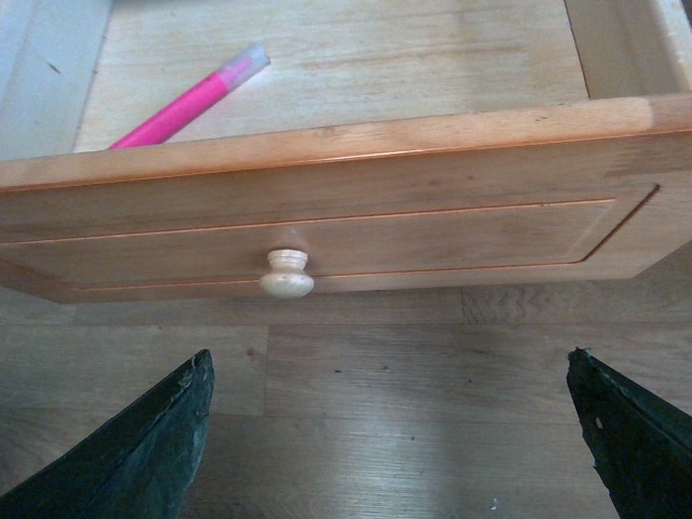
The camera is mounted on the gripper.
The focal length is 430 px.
Operator: How far is the round knob from the end of the gripper fingers? Give it in cm. Answer in JSON.
Robot: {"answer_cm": 9.8}
